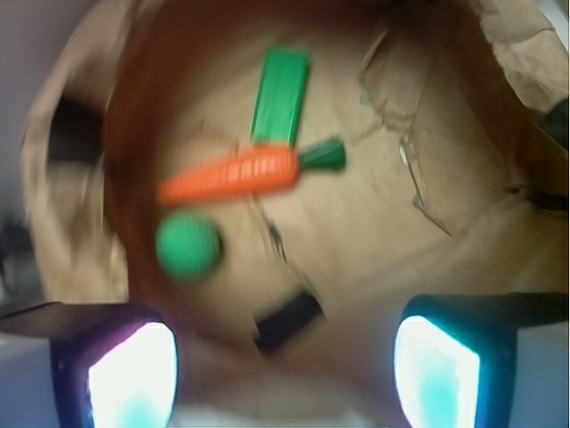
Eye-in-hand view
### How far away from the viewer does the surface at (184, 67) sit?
Roughly 20.8 cm

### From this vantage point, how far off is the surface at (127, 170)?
Roughly 22.3 cm

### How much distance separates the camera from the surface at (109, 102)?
Roughly 16.5 cm

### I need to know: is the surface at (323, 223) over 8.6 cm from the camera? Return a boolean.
True

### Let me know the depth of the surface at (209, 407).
Roughly 21.7 cm

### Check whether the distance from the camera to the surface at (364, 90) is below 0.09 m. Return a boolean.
False

